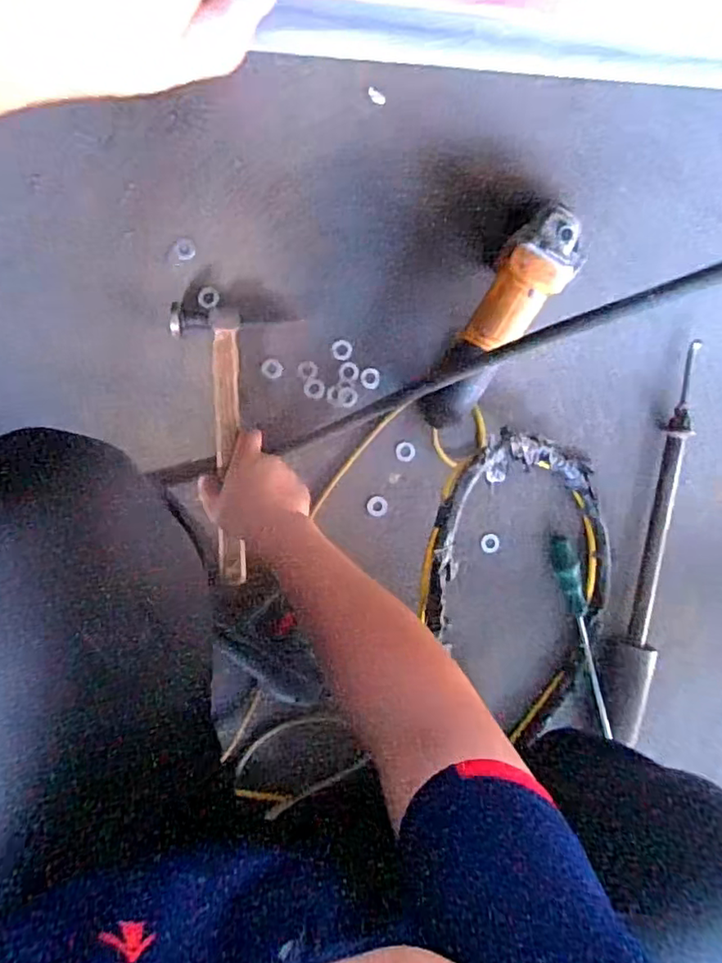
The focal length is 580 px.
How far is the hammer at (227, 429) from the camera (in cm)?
64.1
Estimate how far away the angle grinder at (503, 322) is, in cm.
65.3
